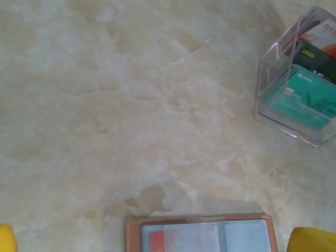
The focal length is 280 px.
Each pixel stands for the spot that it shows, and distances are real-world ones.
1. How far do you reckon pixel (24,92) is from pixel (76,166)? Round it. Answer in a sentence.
They're about 8 centimeters apart.
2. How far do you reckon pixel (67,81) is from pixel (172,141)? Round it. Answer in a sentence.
They're about 12 centimeters apart.
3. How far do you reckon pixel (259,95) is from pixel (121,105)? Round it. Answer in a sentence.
They're about 18 centimeters apart.
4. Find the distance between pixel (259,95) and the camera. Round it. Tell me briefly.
35 centimeters or so.
